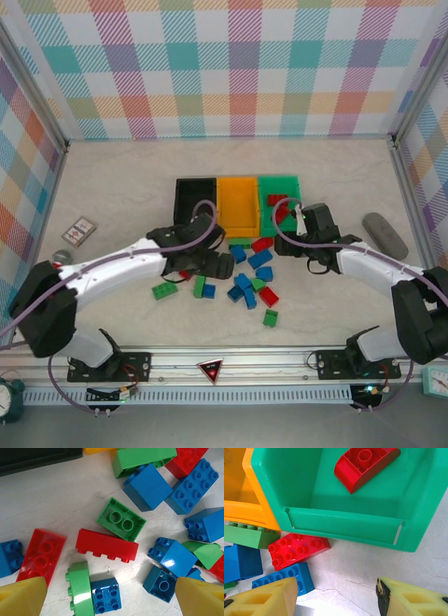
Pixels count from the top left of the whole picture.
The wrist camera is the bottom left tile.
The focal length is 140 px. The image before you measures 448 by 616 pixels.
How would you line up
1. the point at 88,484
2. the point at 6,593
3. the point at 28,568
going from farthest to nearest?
the point at 88,484 > the point at 28,568 > the point at 6,593

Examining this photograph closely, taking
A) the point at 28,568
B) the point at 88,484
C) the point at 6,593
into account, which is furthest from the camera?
the point at 88,484

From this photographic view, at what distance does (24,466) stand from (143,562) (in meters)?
0.167

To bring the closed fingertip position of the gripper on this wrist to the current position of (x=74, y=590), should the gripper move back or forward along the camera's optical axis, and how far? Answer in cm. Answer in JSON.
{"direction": "forward", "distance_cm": 4.6}

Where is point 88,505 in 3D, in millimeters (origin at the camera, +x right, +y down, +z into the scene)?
(-26, -32, 165)

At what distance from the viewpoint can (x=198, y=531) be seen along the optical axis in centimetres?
17.0

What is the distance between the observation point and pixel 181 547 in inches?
6.09

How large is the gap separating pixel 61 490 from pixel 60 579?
106 mm

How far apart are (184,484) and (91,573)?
0.156 metres

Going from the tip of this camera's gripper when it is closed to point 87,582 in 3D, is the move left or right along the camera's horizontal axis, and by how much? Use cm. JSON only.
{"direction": "left", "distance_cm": 2.4}

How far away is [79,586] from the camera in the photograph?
139 millimetres

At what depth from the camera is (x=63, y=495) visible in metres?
0.160

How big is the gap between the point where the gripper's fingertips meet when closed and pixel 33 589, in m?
0.047

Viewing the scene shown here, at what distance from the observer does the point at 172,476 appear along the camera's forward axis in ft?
0.590

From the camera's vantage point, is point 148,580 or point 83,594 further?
point 148,580

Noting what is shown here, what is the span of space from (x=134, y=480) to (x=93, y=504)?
0.181ft

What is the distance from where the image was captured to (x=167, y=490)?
5.76 inches

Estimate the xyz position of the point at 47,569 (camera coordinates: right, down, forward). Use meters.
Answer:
(-0.066, 0.039, 0.143)

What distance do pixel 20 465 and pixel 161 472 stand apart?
15.7 centimetres

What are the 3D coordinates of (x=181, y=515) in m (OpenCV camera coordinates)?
(0.097, -0.023, 0.186)

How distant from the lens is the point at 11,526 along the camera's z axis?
15.3 cm

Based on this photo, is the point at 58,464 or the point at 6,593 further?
the point at 58,464

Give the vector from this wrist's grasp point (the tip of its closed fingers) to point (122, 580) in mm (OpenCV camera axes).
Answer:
(15, 27, 86)

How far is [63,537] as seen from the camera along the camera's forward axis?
143mm

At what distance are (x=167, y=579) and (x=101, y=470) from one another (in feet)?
0.526

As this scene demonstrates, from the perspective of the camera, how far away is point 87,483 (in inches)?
6.41

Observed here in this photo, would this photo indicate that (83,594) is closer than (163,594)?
Yes
